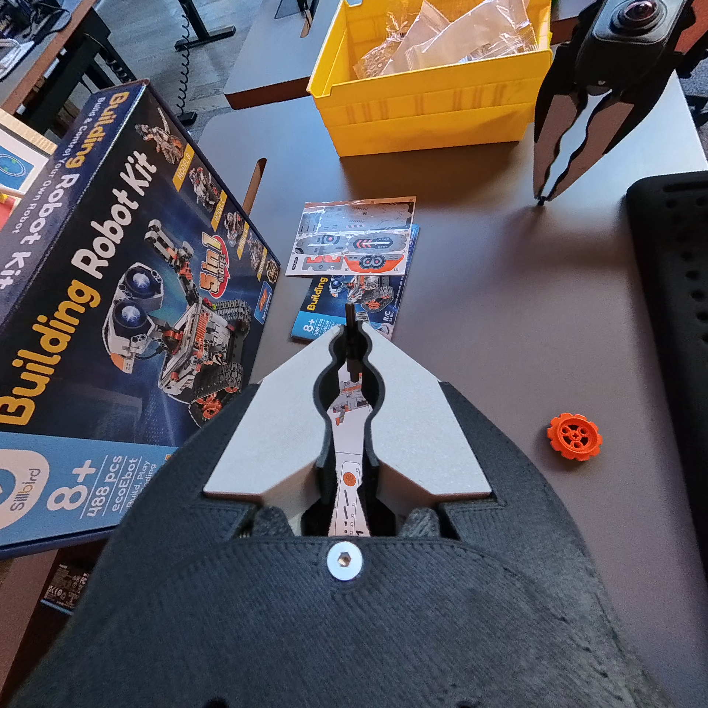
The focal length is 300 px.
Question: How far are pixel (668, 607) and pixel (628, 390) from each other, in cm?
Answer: 16.2 cm.

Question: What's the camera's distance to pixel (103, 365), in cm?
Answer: 20.4 cm.

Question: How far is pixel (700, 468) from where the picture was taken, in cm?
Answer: 23.0 cm.

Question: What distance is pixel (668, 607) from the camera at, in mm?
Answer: 216 mm.

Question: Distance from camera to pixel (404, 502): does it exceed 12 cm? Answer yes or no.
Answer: No.

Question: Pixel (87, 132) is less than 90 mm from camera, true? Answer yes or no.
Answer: No.

